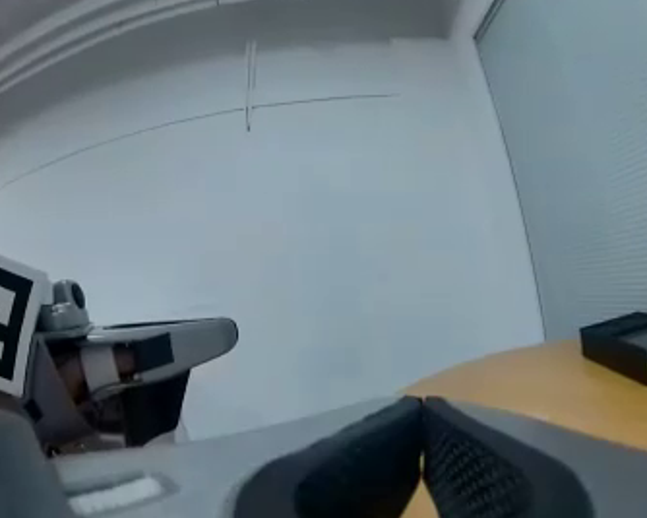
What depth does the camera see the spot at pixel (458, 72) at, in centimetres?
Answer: 158.8 centimetres
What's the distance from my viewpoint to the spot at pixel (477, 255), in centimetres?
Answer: 144.7 centimetres
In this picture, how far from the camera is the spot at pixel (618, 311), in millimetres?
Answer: 664 millimetres
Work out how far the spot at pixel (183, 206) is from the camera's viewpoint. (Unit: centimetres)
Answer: 166.8 centimetres
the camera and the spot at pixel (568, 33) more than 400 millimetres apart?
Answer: yes
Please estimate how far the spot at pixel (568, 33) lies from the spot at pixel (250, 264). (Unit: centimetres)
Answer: 178.2 centimetres
